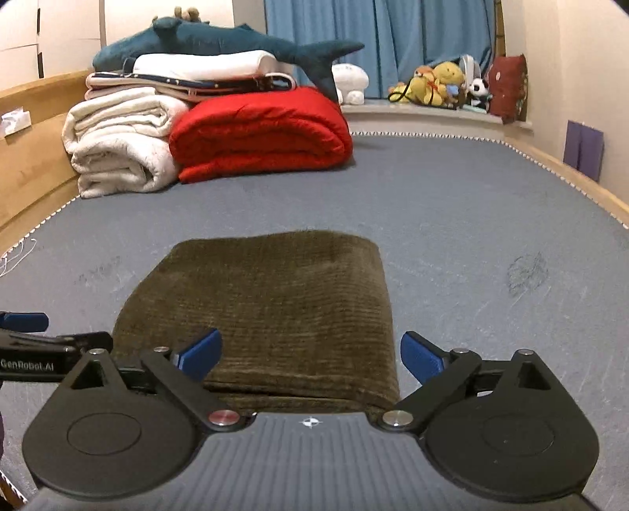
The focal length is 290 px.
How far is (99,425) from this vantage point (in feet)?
0.146

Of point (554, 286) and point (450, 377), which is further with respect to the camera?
point (554, 286)

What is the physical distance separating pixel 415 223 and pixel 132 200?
0.894 meters

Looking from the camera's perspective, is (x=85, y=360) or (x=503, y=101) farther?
(x=503, y=101)

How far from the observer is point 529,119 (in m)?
1.095

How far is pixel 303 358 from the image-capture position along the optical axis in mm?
245

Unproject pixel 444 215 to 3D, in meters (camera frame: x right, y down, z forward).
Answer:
(0.285, -0.105, 0.576)

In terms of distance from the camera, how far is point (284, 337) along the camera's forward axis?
270 millimetres

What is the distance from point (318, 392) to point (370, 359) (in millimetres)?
55

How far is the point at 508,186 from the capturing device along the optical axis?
71.7 cm

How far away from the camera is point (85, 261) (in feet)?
1.789

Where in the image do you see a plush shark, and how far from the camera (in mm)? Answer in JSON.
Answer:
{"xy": [220, 43], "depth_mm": 830}

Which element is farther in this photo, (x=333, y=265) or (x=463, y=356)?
(x=333, y=265)

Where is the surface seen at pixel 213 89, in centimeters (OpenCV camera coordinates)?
(-33.6, -60.0, 83.8)

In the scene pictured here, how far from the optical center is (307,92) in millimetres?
863

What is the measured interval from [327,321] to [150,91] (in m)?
1.036

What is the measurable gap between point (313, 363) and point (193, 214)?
1.898 ft

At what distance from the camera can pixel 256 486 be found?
38mm
